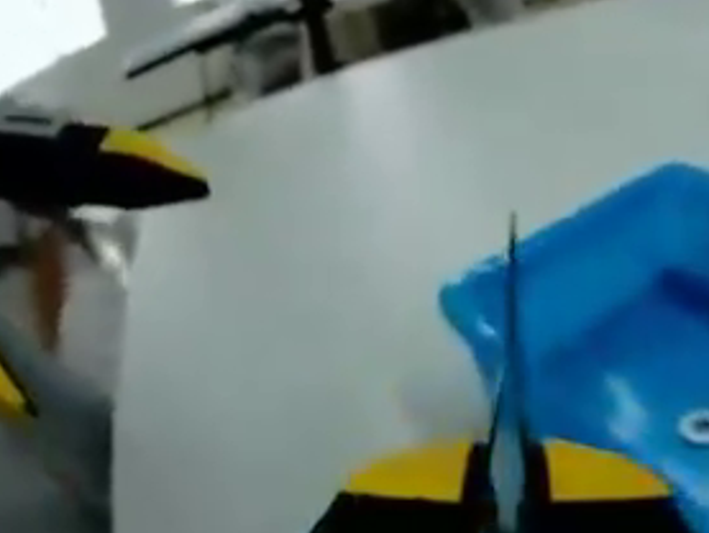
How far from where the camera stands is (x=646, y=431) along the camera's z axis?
0.16 m

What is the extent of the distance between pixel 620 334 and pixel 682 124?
22.5 centimetres

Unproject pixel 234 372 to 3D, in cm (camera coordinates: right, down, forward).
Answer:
(-6.2, 5.4, 26.7)

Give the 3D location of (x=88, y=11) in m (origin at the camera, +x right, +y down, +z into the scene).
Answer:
(-2.167, -1.755, 3.480)

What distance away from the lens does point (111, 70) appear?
3.73 m

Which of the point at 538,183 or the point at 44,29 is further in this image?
the point at 44,29

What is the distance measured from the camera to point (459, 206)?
0.33 metres

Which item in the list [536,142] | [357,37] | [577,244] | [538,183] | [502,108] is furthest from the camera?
[357,37]

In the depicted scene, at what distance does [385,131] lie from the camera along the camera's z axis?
0.48 meters

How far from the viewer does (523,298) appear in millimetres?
194

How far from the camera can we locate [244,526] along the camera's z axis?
0.627ft

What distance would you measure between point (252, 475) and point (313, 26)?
0.83 metres

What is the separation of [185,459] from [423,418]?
10.9cm

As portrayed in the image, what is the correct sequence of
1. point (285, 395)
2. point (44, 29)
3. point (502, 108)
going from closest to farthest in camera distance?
point (285, 395) < point (502, 108) < point (44, 29)

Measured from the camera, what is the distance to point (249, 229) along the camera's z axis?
1.289 ft

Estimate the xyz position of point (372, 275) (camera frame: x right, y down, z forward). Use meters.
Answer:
(0.010, 0.005, 0.302)

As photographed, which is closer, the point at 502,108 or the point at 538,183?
the point at 538,183

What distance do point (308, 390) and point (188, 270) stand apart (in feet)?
0.54

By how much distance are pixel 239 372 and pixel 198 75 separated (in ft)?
13.36

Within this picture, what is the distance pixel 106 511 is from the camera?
216mm

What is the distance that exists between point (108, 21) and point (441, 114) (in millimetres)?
4027

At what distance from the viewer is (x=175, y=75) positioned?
151.69 inches

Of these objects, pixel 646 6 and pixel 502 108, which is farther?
pixel 646 6
